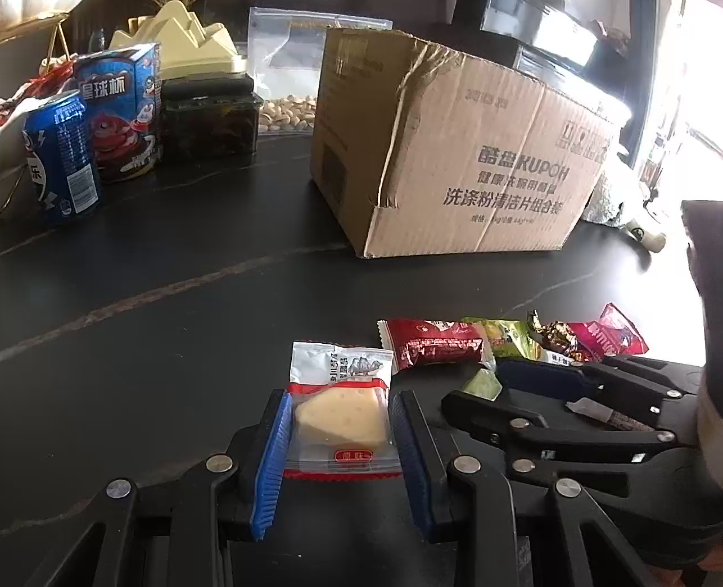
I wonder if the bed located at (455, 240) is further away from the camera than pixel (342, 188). I don't see any bed in this image.
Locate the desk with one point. (66, 324)
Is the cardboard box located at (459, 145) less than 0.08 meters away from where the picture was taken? No
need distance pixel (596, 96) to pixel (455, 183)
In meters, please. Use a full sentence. The direct distance between pixel (596, 96) and pixel (455, 183) works out to 2.058 meters.
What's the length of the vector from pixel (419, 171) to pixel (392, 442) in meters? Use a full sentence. The actual distance between pixel (419, 171) and pixel (392, 442) is close to 0.154 meters.
